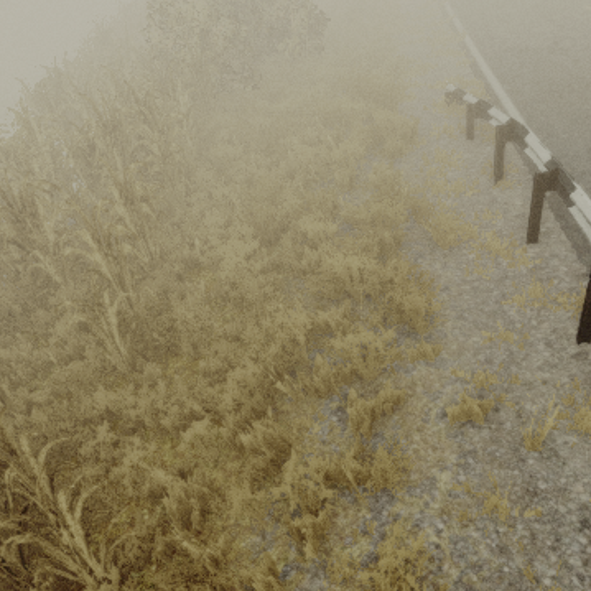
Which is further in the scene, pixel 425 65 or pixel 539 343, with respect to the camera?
pixel 425 65

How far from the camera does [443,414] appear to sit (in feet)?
15.7

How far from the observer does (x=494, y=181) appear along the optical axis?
830cm

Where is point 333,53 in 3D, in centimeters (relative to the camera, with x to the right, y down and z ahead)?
(119, -745, 1682)

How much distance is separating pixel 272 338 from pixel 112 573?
2755mm

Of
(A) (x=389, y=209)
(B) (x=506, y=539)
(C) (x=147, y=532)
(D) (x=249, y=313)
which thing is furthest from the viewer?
(A) (x=389, y=209)

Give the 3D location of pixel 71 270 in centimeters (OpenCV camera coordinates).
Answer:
(-302, -31, 725)

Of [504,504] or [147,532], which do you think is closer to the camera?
[504,504]

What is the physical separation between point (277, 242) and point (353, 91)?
17.8 feet

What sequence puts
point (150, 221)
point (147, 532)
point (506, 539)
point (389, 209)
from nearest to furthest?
point (506, 539)
point (147, 532)
point (389, 209)
point (150, 221)

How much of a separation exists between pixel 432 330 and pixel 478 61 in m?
10.5

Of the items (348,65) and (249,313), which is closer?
(249,313)

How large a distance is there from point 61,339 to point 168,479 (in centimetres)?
312

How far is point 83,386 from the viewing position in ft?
18.9

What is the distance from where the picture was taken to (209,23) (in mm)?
13976

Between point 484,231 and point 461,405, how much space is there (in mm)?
3450

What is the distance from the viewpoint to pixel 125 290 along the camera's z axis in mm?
6487

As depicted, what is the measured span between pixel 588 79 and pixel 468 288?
743cm

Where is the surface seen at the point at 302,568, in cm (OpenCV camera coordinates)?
(5, 206, 384)

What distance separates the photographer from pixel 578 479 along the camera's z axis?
13.2ft

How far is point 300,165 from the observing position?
395 inches

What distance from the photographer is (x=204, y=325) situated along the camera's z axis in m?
6.64

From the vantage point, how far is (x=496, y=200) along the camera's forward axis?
26.0ft
